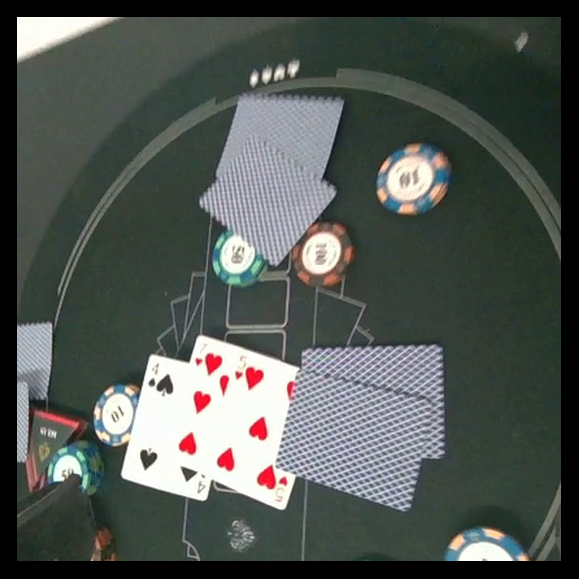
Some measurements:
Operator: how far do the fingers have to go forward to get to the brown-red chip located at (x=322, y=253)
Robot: 9.2 inches.
